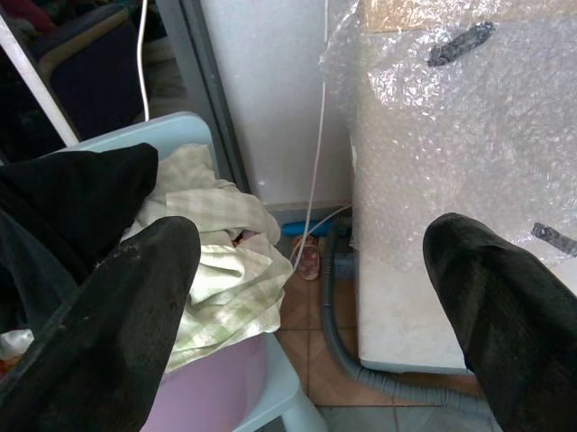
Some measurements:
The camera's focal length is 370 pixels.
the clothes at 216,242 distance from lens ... 35.5 cm.
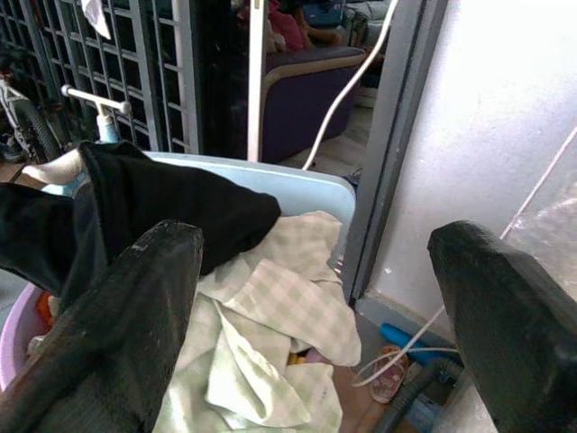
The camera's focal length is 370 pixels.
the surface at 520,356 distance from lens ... 6.5 cm.
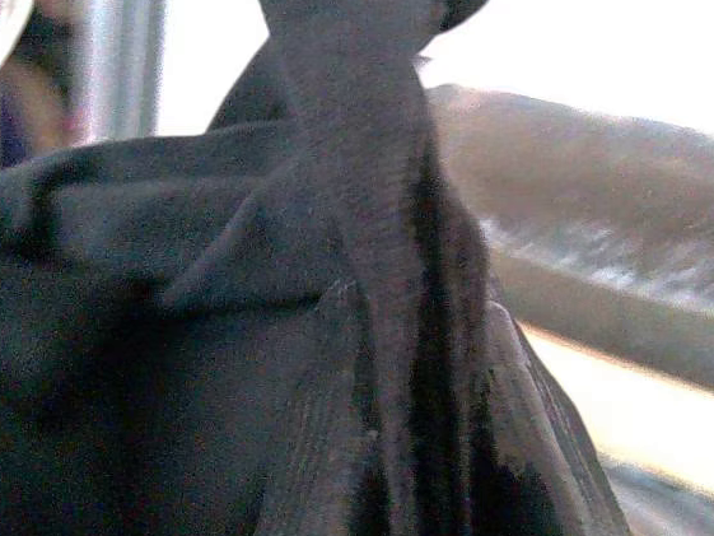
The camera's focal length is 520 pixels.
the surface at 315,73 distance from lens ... 7.6 cm.
